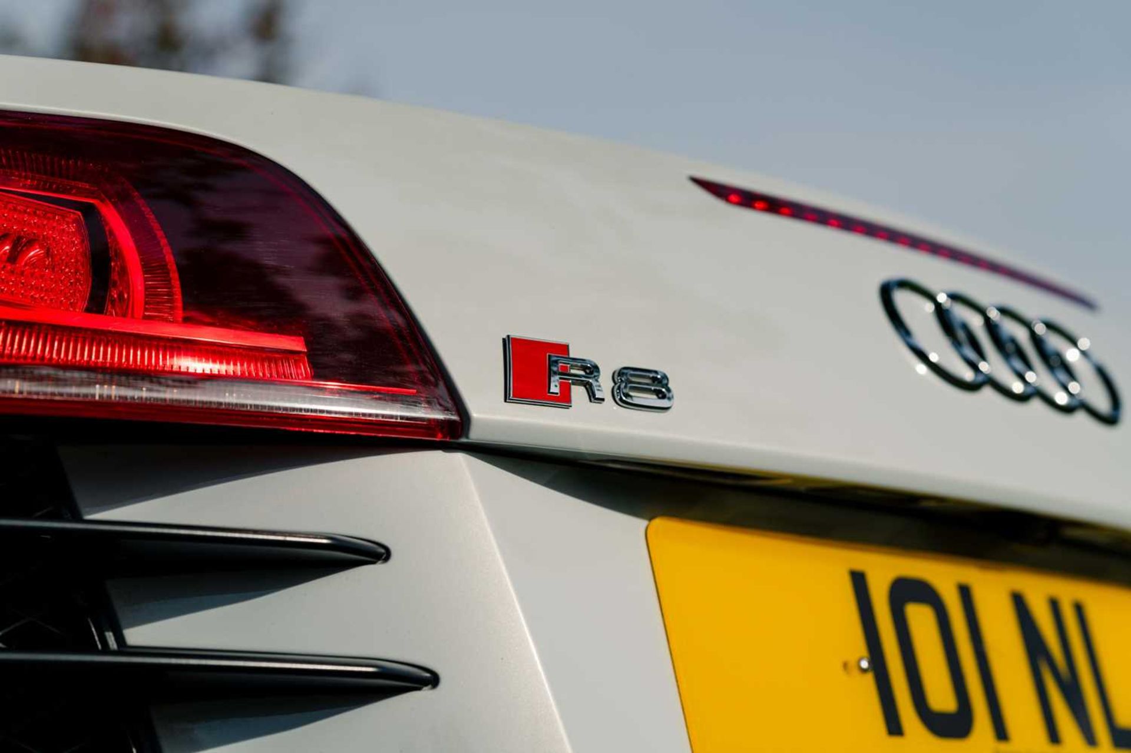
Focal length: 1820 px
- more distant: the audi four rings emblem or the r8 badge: the audi four rings emblem
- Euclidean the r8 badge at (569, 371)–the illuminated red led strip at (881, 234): 11.9 in
